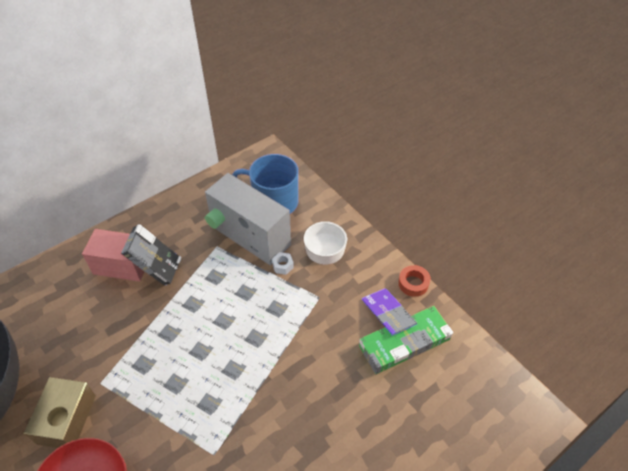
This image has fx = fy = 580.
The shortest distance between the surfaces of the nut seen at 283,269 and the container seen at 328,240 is 3.0 cm.
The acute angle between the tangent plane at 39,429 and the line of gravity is 89°.
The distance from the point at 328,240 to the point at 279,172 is 16.8 cm.
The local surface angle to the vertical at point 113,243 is 90°.
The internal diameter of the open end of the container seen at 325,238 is 7.0 cm.
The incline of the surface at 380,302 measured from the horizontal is 19°.
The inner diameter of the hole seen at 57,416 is 2.8 cm.
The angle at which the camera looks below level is 52°.
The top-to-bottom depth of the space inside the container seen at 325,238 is 2.7 cm.
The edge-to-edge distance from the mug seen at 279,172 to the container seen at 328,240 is 6.5 cm.
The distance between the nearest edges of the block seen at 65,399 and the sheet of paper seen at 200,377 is 1.7 cm.
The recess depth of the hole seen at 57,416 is 1.8 cm.
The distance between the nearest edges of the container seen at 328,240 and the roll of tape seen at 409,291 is 10.4 cm.
